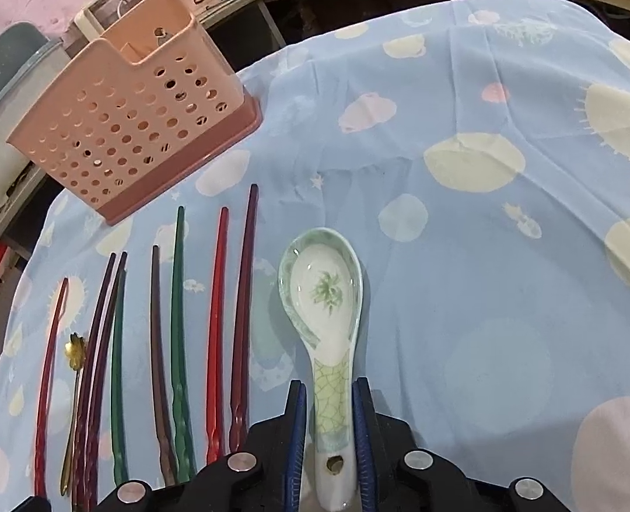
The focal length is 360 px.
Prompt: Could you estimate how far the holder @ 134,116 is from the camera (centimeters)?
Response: Roughly 24.8 cm.

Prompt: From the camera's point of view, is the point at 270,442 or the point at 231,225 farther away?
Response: The point at 231,225 is further.

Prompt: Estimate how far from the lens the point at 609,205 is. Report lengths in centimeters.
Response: Close to 12.0 cm.

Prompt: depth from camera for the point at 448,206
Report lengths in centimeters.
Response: I'd say 15.8 cm.

